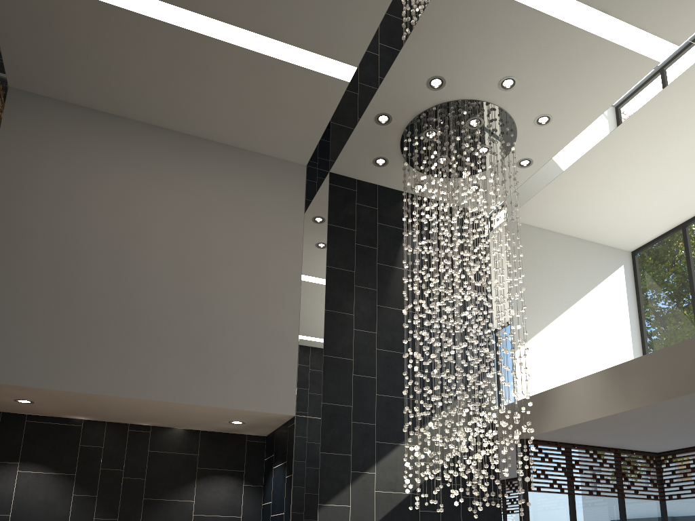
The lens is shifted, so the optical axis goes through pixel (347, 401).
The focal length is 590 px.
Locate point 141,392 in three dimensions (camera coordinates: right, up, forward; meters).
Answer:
(-2.04, 0.09, 5.81)

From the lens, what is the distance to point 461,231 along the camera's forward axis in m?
7.82

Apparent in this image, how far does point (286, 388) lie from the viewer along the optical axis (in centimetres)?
639

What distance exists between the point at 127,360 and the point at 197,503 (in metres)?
2.06

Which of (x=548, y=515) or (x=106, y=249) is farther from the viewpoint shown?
(x=548, y=515)

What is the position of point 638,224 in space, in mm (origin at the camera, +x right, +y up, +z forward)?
(4106, 2488, 8262)

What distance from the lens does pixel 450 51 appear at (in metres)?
5.49

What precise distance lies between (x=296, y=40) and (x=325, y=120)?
105cm

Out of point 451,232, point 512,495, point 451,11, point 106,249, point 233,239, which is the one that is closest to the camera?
point 451,11

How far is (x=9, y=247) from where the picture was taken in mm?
5660

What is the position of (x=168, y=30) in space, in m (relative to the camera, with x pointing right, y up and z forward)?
(-1.63, 3.38, 5.33)

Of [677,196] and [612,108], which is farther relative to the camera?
[677,196]

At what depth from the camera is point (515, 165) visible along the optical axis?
6546mm

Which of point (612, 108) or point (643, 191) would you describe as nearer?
point (612, 108)

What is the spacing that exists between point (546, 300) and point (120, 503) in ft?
20.0

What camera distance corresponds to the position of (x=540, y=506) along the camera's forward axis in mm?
7273

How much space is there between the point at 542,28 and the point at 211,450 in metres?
5.59

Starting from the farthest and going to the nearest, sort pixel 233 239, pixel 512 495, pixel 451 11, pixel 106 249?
pixel 512 495 > pixel 233 239 > pixel 106 249 > pixel 451 11

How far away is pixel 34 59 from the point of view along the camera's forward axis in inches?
223

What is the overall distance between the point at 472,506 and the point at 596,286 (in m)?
3.97

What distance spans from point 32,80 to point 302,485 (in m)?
4.96

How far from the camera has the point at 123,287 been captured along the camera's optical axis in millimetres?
5985

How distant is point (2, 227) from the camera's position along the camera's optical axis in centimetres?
568
